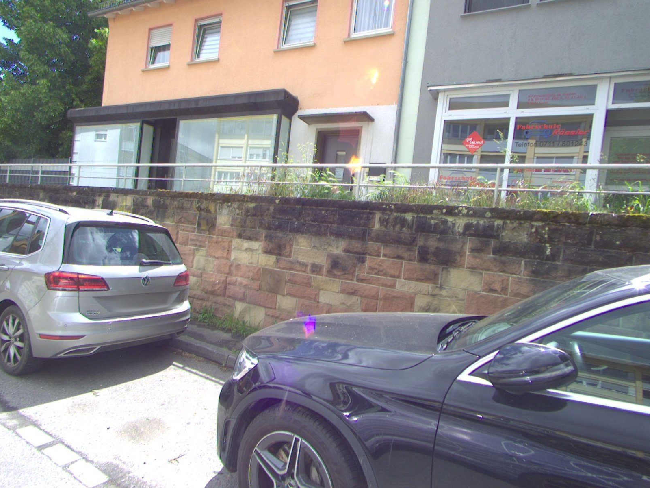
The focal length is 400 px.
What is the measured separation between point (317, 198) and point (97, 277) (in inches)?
99.8

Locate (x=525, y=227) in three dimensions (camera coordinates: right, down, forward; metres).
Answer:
(1.92, -0.15, 3.88)

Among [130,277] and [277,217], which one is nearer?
[130,277]

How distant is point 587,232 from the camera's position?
3.59 meters

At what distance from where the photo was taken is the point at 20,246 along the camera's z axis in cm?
372

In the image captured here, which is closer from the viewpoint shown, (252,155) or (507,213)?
(507,213)

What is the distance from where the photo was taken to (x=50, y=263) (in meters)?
3.50

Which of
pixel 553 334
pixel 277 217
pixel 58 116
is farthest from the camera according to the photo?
pixel 58 116

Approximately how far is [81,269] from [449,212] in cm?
357

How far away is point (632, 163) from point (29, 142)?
18.3m

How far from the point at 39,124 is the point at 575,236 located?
18.4m

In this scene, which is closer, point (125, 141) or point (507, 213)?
point (507, 213)

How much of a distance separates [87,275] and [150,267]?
616 millimetres

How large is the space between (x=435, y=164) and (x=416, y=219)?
2.06ft

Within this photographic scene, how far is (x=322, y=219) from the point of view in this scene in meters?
4.93

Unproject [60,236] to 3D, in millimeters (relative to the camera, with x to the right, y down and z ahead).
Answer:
(-2383, -68, 3562)

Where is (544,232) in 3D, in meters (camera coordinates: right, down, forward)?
(2.04, -0.10, 3.78)

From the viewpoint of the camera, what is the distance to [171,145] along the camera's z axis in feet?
40.8

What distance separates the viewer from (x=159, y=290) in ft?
13.5

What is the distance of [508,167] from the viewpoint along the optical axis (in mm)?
4102

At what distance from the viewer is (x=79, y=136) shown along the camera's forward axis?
13288 millimetres

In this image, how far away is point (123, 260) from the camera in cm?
385

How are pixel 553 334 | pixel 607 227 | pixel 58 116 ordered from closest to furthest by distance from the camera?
pixel 553 334, pixel 607 227, pixel 58 116
